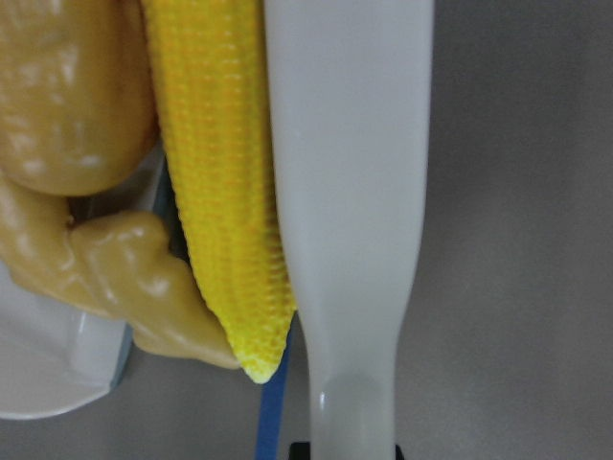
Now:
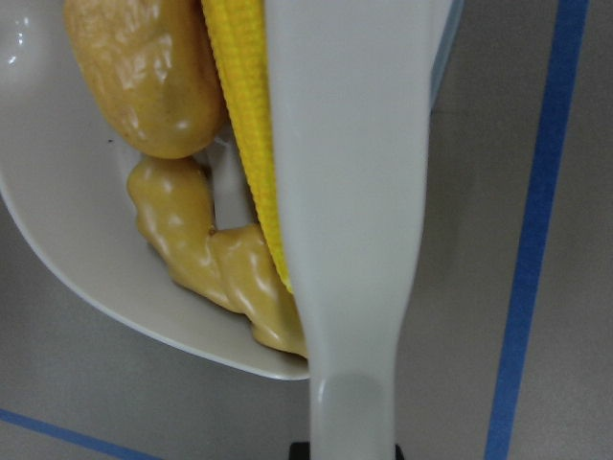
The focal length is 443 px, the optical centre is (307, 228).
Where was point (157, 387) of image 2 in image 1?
out of view
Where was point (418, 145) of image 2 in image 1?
moved
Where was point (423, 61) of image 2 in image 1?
moved
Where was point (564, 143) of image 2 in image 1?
hidden
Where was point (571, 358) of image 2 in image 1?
hidden
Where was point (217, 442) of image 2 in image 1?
out of view
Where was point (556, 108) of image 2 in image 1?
hidden
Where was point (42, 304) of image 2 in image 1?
out of view
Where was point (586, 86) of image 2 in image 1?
hidden
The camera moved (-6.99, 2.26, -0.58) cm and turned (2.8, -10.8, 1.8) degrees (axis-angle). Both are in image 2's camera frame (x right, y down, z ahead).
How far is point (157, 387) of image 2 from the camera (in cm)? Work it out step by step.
Match in image 1: out of view, so can't triangulate
Estimated depth ≈ 27.0 cm
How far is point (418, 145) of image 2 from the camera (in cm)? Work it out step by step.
Match in image 1: it moved, so can't triangulate
Estimated depth ≈ 10.4 cm
